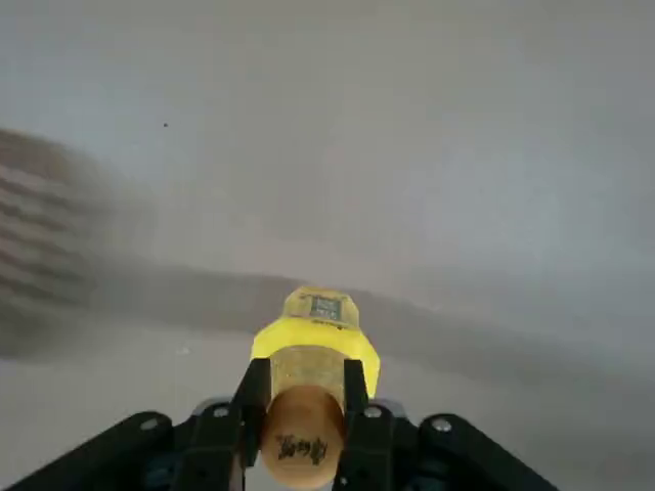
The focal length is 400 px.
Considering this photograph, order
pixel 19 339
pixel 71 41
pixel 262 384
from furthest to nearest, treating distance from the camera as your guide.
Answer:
pixel 19 339
pixel 71 41
pixel 262 384

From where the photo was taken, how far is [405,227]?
0.407 m

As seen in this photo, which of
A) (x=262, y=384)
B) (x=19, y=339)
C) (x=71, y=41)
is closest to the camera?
(x=262, y=384)

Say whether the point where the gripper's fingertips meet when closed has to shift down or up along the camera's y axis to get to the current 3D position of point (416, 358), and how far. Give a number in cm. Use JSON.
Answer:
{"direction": "down", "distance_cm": 6.4}

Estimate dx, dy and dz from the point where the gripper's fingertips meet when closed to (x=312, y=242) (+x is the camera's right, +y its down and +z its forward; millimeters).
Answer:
(-8, -59, 245)

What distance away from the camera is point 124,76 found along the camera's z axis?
0.372m

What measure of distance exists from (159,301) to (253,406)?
31.4 cm

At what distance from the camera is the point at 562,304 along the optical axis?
42.8 cm

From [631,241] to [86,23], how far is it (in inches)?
23.32

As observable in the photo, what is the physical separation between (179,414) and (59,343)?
13.9 cm

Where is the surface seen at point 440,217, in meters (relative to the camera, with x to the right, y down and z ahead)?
(0.114, -0.035, 0.408)

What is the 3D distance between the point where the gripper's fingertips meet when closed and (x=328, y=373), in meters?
0.008

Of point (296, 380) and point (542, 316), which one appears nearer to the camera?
point (296, 380)

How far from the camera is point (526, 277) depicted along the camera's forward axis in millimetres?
422

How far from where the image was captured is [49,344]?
392 millimetres

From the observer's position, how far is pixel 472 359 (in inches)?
16.80

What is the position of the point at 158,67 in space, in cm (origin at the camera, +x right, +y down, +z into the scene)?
(-16.2, -17.5, 37.4)

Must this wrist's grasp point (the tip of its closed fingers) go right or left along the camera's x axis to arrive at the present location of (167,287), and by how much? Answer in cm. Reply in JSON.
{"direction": "left", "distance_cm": 15.3}

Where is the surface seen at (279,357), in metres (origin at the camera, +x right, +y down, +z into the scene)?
(-0.021, 0.045, 0.166)

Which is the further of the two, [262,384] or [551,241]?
[551,241]

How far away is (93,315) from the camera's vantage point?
0.392 m

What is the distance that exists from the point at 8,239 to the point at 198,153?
20.0cm

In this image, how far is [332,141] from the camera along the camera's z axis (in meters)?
0.393

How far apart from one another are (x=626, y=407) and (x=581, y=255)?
18.7cm

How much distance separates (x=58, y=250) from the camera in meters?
0.384

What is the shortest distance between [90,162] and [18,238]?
0.102 metres
